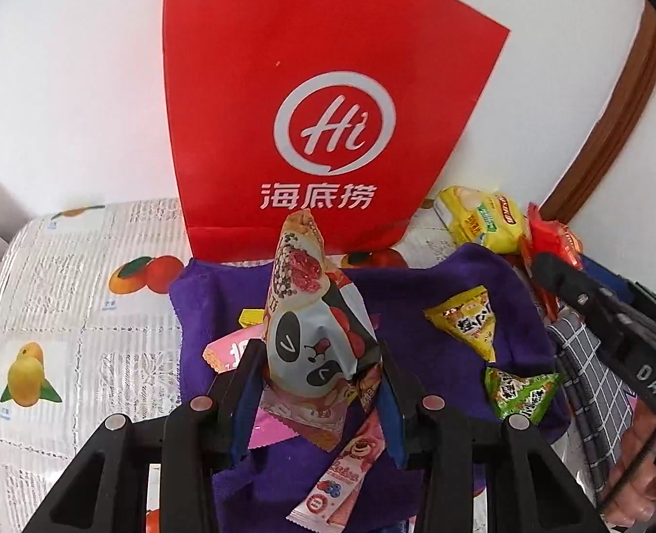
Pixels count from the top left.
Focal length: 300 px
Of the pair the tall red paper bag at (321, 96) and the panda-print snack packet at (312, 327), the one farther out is the tall red paper bag.
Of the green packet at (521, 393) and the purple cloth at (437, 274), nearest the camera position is the green packet.
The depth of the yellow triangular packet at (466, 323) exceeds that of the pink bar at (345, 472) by 0.097 m.
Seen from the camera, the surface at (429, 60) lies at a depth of 0.152 m.
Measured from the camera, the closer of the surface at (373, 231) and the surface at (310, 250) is the surface at (310, 250).
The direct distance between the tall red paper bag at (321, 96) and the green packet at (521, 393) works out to 0.281 m.
